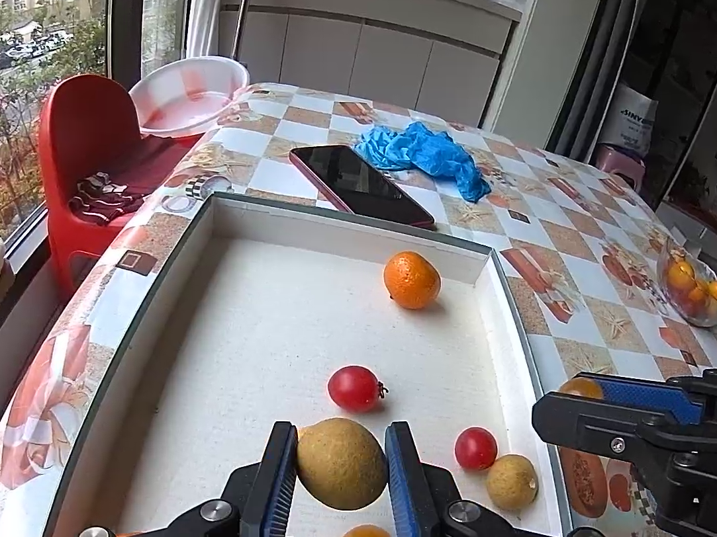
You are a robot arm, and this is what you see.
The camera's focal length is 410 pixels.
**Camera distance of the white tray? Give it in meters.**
0.253 metres

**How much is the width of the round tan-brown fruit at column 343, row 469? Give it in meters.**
0.024 metres

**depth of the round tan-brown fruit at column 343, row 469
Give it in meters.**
0.104 metres

